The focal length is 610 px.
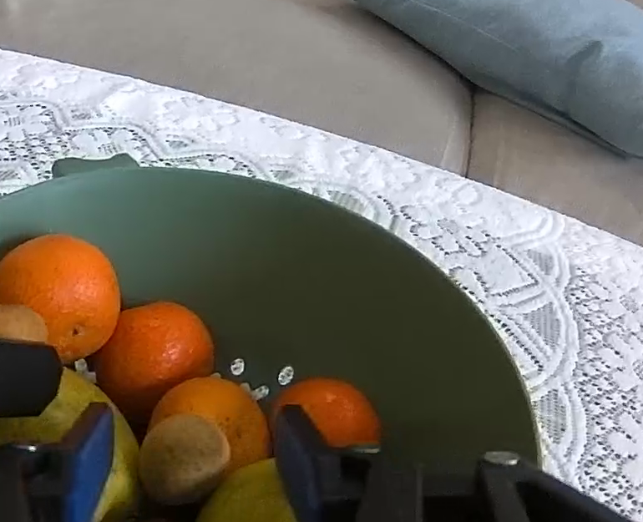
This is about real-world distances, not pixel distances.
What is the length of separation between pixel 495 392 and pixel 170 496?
0.341ft

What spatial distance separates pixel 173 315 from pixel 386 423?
0.286ft

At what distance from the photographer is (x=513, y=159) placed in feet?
1.832

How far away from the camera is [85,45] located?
535 mm

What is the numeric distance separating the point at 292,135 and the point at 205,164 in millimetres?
86

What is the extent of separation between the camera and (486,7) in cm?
60.2

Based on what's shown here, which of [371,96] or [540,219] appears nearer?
[540,219]

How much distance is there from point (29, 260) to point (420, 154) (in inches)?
15.66

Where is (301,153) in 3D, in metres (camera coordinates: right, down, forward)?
(-0.013, -0.076, 0.440)

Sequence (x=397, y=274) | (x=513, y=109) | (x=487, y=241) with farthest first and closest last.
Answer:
(x=513, y=109) > (x=487, y=241) > (x=397, y=274)

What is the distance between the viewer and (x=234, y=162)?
0.411 metres

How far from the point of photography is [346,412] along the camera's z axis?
0.210m

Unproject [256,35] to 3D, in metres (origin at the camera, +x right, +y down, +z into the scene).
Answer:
(-0.060, -0.230, 0.610)

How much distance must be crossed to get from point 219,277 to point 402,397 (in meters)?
0.086

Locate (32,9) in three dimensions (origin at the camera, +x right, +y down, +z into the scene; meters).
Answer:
(-0.302, -0.278, 0.590)

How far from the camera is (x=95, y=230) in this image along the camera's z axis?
223 mm

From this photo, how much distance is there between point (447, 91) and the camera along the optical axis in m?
0.635

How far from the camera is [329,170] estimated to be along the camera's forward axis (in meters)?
0.427

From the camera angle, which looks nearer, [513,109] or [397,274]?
[397,274]

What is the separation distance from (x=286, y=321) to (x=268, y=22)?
47.7 cm

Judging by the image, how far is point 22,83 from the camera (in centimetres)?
44.4

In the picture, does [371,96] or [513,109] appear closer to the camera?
[371,96]

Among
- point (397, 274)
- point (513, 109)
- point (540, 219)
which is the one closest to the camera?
point (397, 274)
